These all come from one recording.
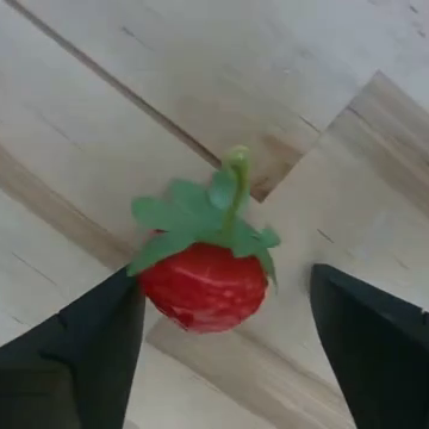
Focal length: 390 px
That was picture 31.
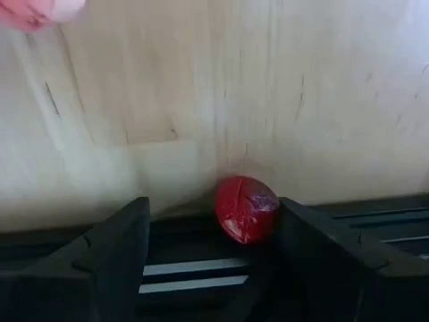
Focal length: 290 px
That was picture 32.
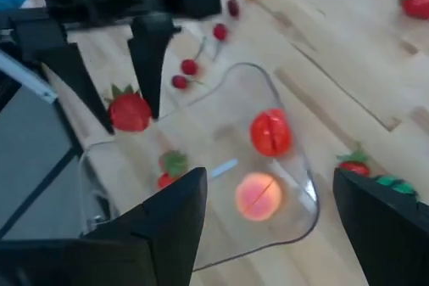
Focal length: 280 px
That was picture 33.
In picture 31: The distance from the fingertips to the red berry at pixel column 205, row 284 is 17 millimetres.
